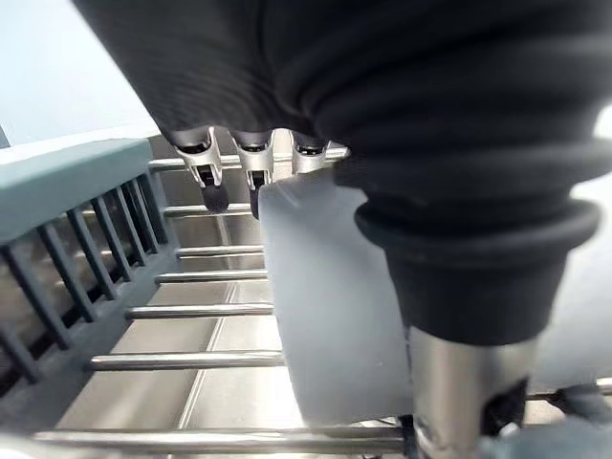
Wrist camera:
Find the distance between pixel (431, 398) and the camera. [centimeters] I'd say 8.4 cm.
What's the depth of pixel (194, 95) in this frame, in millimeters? About 83 mm.
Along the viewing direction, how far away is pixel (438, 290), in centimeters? Around 6.2 cm.
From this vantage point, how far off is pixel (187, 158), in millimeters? The depth is 147 mm.
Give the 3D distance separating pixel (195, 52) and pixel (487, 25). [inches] I'd say 2.3 in.
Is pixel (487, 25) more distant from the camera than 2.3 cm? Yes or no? yes
